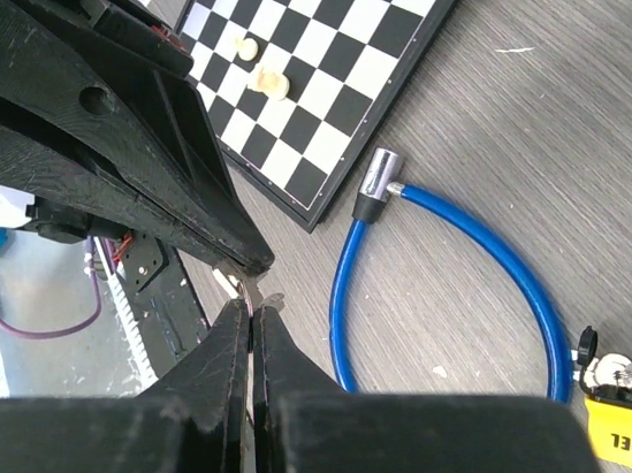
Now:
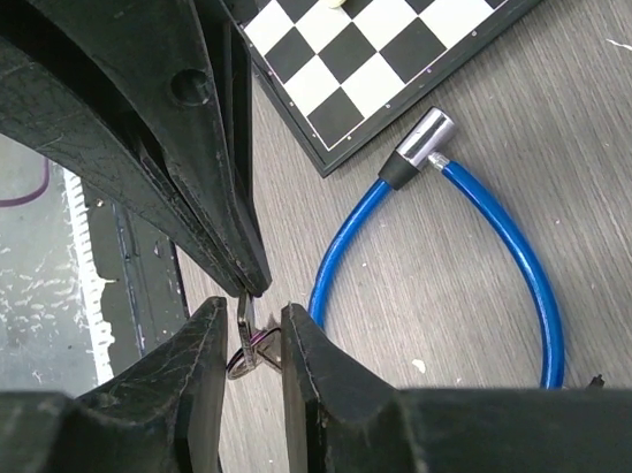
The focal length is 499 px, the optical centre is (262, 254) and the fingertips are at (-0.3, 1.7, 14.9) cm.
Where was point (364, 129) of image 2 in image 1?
[330, 183]
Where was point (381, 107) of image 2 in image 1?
[338, 161]
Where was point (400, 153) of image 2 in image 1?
[362, 192]
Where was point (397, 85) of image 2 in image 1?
[345, 140]
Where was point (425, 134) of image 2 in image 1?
[378, 170]
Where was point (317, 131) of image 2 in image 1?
[295, 198]
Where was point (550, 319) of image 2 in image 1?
[532, 290]
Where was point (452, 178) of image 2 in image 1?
[412, 199]
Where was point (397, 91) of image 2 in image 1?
[346, 145]
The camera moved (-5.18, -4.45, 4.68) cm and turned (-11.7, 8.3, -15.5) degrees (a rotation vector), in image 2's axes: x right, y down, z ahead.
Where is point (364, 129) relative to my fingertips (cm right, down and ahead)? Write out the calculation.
Same point in image 1: (330, 183)
Lens distortion: small
Corrected for the turn = (330, 183) rotated by (11.7, -8.3, 15.5) degrees = (291, 89)
Shift in x = 291 - 364 = -73 px
Pixels from centre = 291 - 262 = 29 px
Depth = (focal length * move right - pixels from centre * move ahead) / shift = (499 * (-5.18) - 29 * 4.68) / (-73) = (-2584.82 - 135.72) / (-73) = -2720.54 / (-73) = 37.3 cm
Right of the camera = (x - centre x) * depth / focal length = (364 - 262) * 37.3 / 499 = 7.6 cm
Down from the camera = (y - centre y) * depth / focal length = (129 - 254) * 37.3 / 499 = -9.3 cm
From the fingertips = (right, down, depth) - fingertips = (7.6, -9.3, 37.3) - (-0.3, 1.7, 14.9) = (7.9, -11.0, 22.4) cm
If I closed now, would that point be between the fingertips? no
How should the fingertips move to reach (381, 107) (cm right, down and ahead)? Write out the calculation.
Same point in image 1: (338, 161)
Lens distortion: small
Corrected for the turn = (338, 161) rotated by (11.7, -8.3, 15.5) degrees = (305, 69)
Shift in x = 305 - 381 = -76 px
Pixels from centre = 305 - 262 = 43 px
Depth = (focal length * move right - pixels from centre * move ahead) / shift = (499 * (-5.18) - 43 * 4.68) / (-76) = (-2584.82 - 201.24) / (-76) = -2786.06 / (-76) = 36.7 cm
Right of the camera = (x - centre x) * depth / focal length = (381 - 262) * 36.7 / 499 = 8.8 cm
Down from the camera = (y - centre y) * depth / focal length = (107 - 254) * 36.7 / 499 = -10.8 cm
From the fingertips = (right, down, depth) - fingertips = (8.8, -10.8, 36.7) - (-0.3, 1.7, 14.9) = (9.1, -12.5, 21.8) cm
If I closed now, would that point be between the fingertips? no
